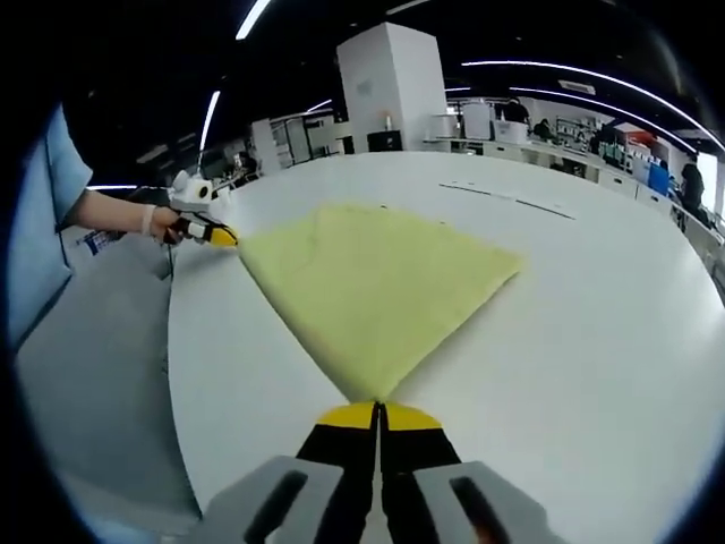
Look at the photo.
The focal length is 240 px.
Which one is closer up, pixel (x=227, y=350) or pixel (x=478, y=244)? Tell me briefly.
Pixel (x=227, y=350) is closer.
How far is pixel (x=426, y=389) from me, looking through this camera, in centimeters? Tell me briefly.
Estimated at 12.9 cm.
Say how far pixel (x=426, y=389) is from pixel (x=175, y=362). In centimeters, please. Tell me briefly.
Roughly 22.7 cm.
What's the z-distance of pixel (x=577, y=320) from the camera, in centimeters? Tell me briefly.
It's roughly 14.2 cm from the lens.
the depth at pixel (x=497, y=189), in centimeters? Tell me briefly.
Pixel (x=497, y=189) sits about 42.4 cm away.
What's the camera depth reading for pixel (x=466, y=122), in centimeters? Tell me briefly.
Roughly 182.5 cm from the viewpoint.
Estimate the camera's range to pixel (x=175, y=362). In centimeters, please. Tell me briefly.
Maybe 16.3 cm.
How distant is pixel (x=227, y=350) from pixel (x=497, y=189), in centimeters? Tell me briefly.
About 52.7 cm, straight-line.
